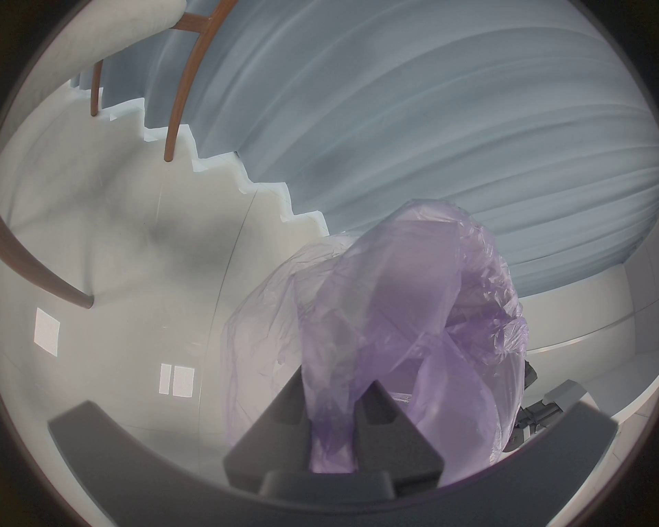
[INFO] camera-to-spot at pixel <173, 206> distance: 36.3 cm
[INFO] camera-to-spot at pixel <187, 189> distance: 39.8 cm
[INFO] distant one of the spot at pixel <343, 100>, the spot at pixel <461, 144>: the spot at pixel <461, 144>
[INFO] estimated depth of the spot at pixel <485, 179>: 38.6 cm
